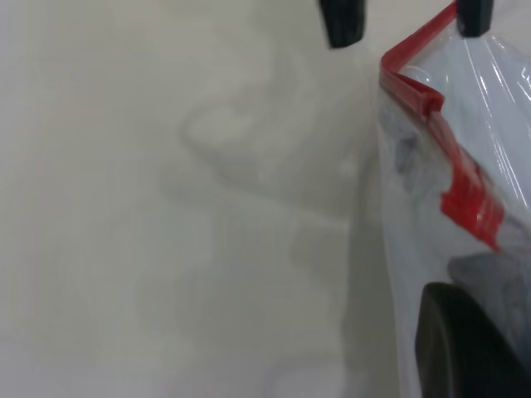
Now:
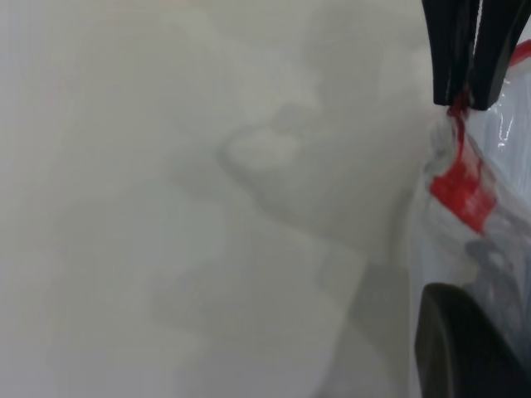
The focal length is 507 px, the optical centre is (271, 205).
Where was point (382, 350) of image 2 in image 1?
[357, 294]
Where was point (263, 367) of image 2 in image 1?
[246, 326]
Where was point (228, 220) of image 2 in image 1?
[197, 196]
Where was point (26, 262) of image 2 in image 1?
[7, 261]
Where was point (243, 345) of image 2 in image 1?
[225, 309]
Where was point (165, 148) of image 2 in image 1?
[128, 135]
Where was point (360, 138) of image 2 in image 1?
[316, 101]
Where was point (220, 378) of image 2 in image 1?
[206, 342]
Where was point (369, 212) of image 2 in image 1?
[331, 169]
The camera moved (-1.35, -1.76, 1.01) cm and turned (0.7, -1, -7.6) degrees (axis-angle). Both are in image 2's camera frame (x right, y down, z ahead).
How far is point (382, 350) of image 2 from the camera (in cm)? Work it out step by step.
In image 1: (357, 294)
Lens distortion: small
With the camera's turn undone = (357, 294) rotated by (-0.7, 1, 7.6) degrees = (353, 312)
Parallax in y = 312 − 350 = -38 px
Pixels from centre = 312 − 205 = 107 px
Depth = (focal length × move down − pixels from centre × move ahead) / parallax = (507 × (-1.76) − 107 × 1.01) / (-38) = (-892.32 − 108.07) / (-38) = -1000.39 / (-38) = 26.3 cm
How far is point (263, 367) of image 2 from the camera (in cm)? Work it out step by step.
In image 1: (246, 326)
Lens distortion: small
With the camera's turn undone = (246, 326) rotated by (-0.7, 1, 7.6) degrees = (239, 329)
Parallax in y = 329 − 367 = -38 px
Pixels from centre = 329 − 205 = 124 px
Depth = (focal length × move down − pixels from centre × move ahead) / parallax = (507 × (-1.76) − 124 × 1.01) / (-38) = (-892.32 − 125.24) / (-38) = -1017.56 / (-38) = 26.8 cm
